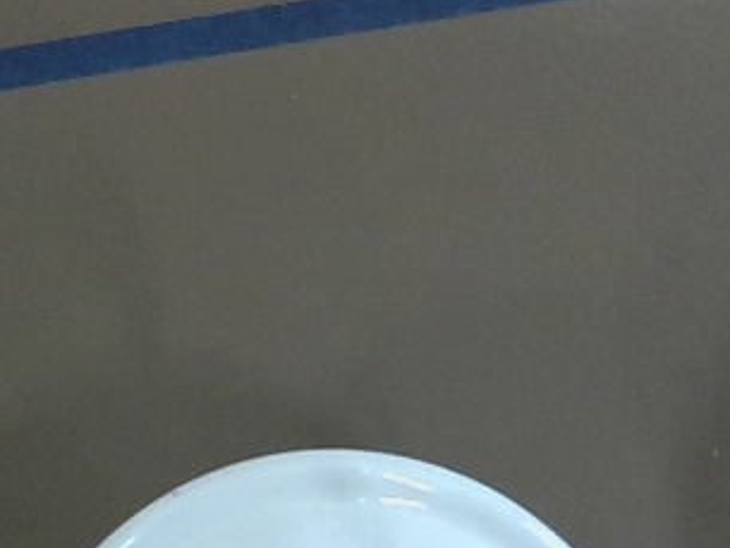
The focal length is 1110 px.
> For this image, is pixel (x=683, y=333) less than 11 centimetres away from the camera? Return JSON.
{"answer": false}
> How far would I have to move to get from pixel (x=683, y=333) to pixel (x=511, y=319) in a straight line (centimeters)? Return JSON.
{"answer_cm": 3.6}
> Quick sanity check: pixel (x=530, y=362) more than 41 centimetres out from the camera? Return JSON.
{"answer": false}
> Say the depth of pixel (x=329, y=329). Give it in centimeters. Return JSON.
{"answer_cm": 23.9}
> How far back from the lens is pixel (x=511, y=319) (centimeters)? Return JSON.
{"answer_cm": 24.1}
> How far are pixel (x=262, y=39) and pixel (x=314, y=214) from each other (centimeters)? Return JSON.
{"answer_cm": 4.2}
